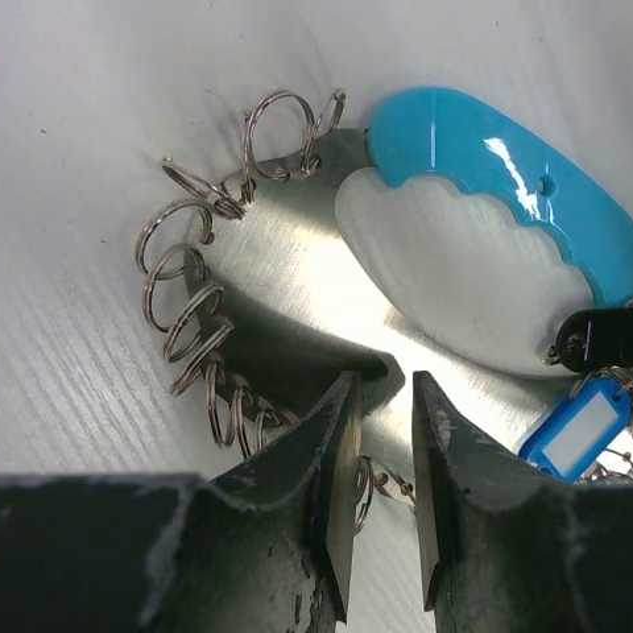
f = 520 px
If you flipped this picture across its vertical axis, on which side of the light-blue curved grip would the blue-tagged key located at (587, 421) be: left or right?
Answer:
left
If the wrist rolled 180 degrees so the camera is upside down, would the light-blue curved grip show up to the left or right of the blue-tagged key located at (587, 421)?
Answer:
right
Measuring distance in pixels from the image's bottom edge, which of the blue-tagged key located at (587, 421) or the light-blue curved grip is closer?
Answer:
the blue-tagged key
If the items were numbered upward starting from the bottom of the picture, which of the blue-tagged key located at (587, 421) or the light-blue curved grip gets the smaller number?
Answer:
the blue-tagged key
